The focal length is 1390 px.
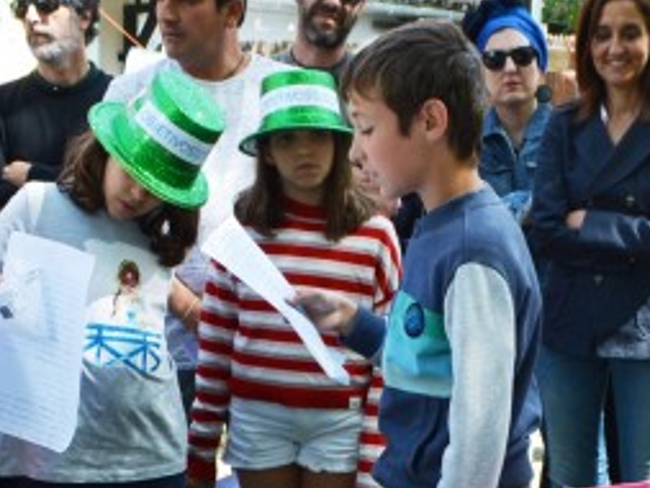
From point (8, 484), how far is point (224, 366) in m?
0.57

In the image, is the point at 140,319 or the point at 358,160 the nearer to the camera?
the point at 140,319

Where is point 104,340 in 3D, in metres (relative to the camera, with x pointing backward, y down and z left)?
(-2.79, 0.19, 0.43)

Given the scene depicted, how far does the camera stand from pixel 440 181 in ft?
8.07

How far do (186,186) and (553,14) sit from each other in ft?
56.5

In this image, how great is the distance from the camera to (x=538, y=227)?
3.88 metres

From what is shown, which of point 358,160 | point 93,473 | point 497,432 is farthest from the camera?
point 358,160

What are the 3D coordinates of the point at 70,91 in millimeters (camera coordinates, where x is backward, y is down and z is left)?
(-4077, -428, 716)

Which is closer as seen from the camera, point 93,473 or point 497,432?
point 497,432

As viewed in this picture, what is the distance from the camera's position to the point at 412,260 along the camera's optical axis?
96.3 inches

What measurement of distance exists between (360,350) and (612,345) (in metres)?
1.21

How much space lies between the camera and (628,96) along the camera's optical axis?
393 centimetres

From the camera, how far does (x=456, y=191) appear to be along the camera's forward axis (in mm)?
2464

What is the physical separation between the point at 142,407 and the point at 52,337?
0.91 ft

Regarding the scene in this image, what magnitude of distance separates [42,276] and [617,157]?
1869mm

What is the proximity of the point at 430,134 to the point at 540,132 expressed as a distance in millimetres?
2039

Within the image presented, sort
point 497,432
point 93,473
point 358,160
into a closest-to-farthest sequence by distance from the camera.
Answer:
1. point 497,432
2. point 93,473
3. point 358,160

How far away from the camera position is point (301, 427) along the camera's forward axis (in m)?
3.17

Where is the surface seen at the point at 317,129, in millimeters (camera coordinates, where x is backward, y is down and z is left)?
(-3057, -245, 14)

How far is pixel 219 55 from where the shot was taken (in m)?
3.81

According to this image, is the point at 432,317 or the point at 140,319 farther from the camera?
the point at 140,319

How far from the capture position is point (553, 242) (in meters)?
3.84

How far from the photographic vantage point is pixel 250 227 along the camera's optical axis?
317 centimetres
